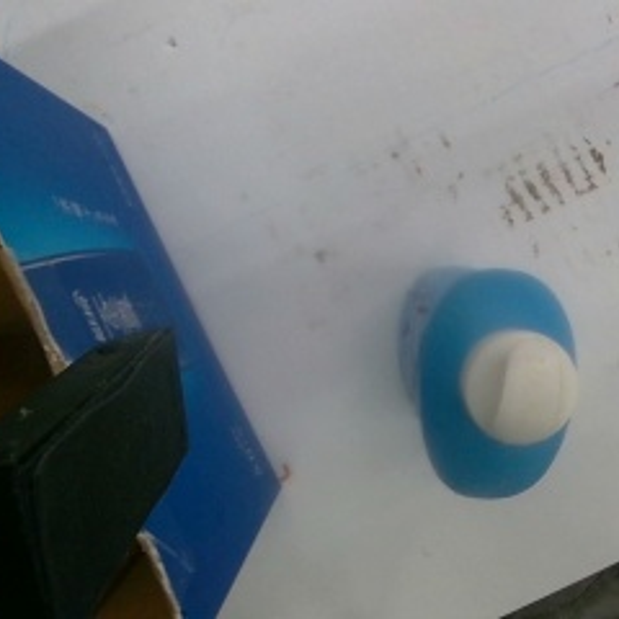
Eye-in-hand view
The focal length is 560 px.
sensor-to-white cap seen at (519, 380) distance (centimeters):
15.2
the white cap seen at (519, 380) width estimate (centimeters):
3.2
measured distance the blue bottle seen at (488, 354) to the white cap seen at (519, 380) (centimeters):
1.2
